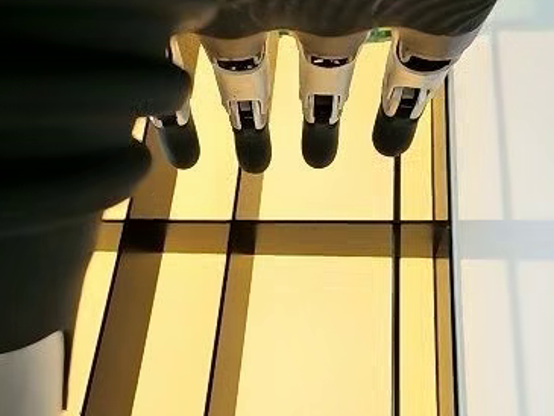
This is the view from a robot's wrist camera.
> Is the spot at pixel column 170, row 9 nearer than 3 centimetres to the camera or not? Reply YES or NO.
NO.
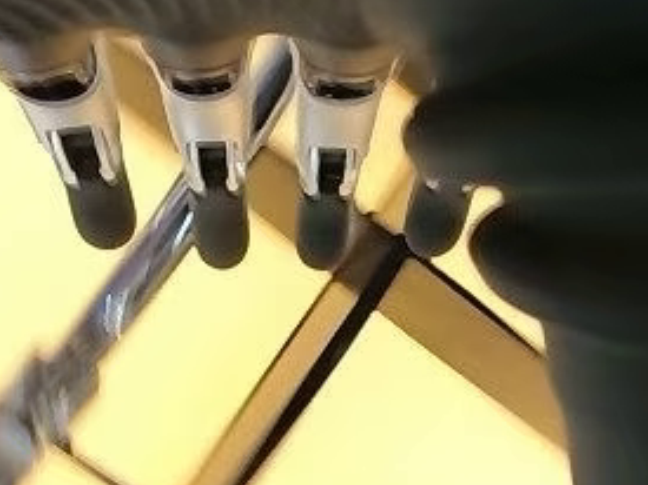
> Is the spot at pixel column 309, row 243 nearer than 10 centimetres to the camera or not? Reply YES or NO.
NO.
